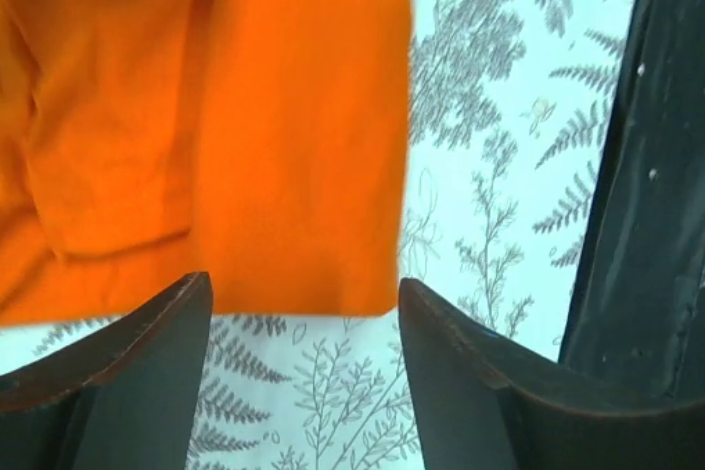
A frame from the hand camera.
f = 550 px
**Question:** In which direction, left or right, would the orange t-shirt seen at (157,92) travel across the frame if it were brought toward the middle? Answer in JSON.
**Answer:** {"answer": "right"}

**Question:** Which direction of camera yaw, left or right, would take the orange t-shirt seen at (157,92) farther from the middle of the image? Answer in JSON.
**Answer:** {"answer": "right"}

